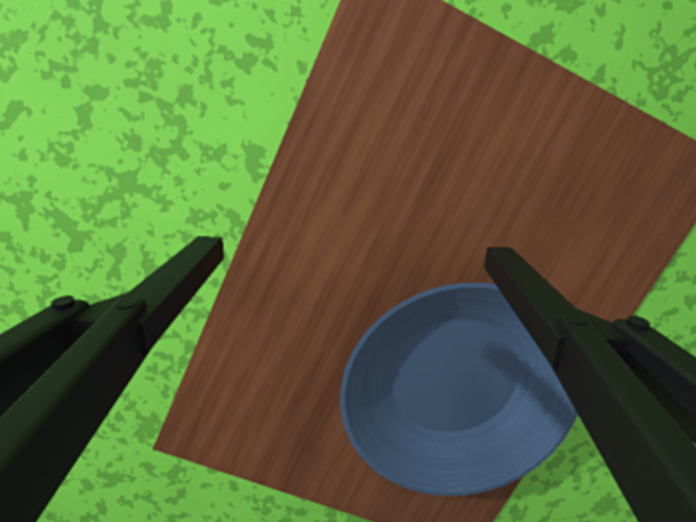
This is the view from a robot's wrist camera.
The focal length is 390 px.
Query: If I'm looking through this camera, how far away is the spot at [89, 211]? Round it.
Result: 24 cm
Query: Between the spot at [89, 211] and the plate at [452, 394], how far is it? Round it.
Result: 26 cm
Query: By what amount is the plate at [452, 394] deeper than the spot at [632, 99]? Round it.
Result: 6 cm
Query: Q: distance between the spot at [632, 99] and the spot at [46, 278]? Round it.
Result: 37 cm
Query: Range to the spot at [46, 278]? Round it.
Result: 25 cm
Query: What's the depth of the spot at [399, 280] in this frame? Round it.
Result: 26 cm
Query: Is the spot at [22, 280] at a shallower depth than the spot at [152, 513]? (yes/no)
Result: yes
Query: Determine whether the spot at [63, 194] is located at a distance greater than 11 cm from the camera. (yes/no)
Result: yes
